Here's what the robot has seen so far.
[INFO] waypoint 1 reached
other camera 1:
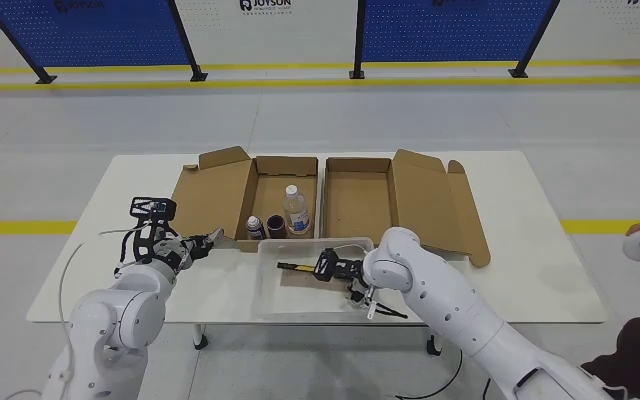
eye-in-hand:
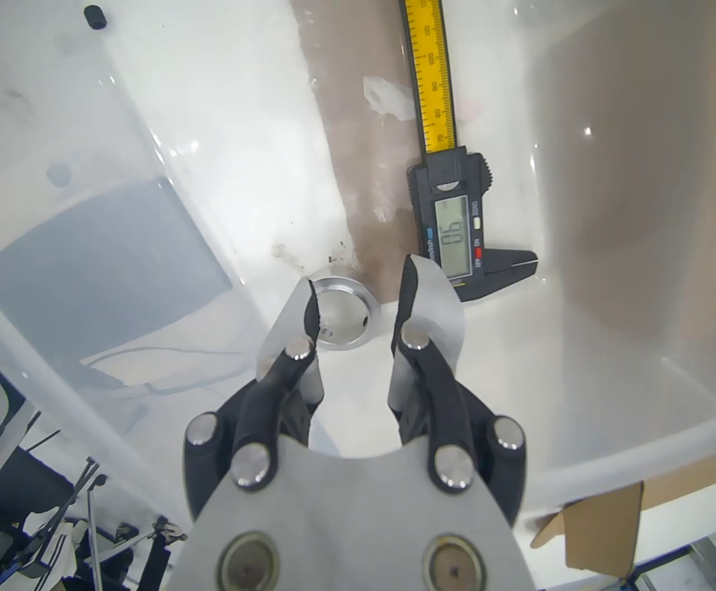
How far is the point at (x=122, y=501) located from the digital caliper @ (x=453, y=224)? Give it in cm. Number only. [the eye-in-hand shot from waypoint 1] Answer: 249.5
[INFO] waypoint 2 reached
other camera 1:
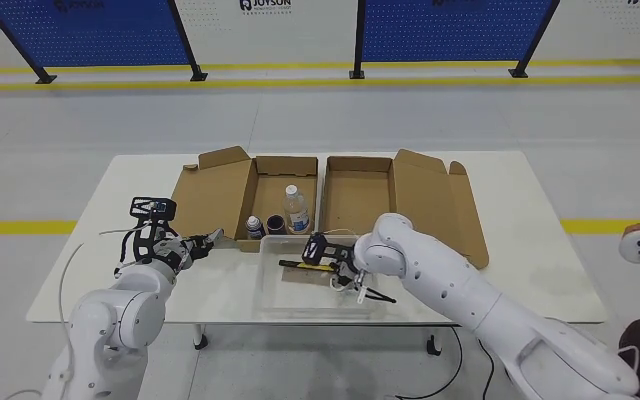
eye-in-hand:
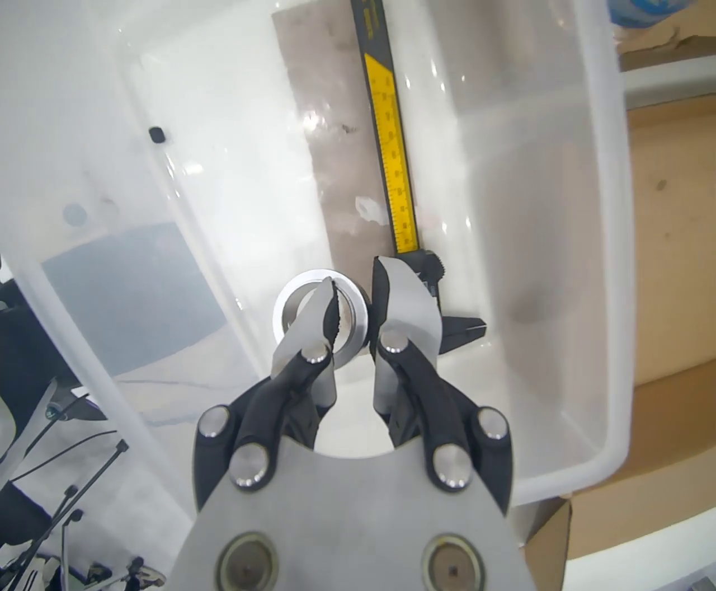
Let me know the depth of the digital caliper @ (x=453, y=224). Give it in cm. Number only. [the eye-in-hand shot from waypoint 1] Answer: 12.4
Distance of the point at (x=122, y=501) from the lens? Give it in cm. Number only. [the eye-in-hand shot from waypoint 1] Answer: 152.3
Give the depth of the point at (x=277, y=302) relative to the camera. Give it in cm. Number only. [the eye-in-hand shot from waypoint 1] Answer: 16.1
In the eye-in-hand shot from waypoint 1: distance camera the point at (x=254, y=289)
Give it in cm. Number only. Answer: 15.7
